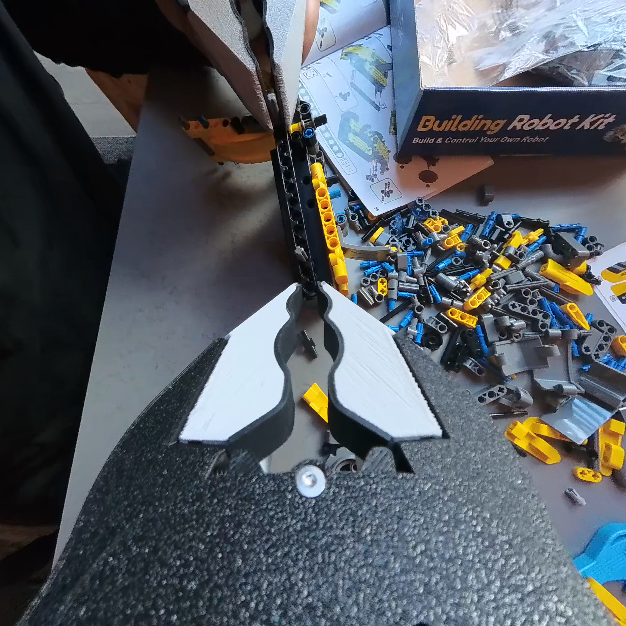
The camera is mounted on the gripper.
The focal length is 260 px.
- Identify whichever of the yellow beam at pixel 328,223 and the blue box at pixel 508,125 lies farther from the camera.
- the blue box
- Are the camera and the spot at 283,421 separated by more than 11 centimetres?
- no
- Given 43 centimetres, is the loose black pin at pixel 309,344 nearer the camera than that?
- yes
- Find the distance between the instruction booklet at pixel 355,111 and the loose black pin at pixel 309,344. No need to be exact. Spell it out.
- twenty-two centimetres
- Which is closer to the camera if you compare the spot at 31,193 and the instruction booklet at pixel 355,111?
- the spot at 31,193
